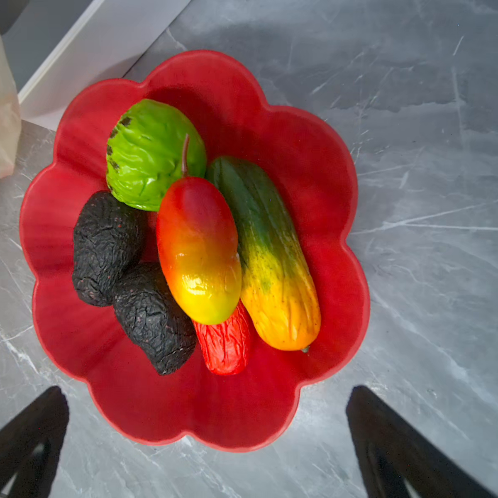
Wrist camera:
[request] How far to go forward till I'm level with the red flower-shaped dish at (318, 129)? Report lengths in cm. No need to be exact.
[reply] Still 11 cm.
[request] Please give the horizontal and the vertical move that line up the jaws with the red flower-shaped dish at (318, 129). Report lengths in cm. No need to be exact.
[reply] Shift 6 cm right and 7 cm up.
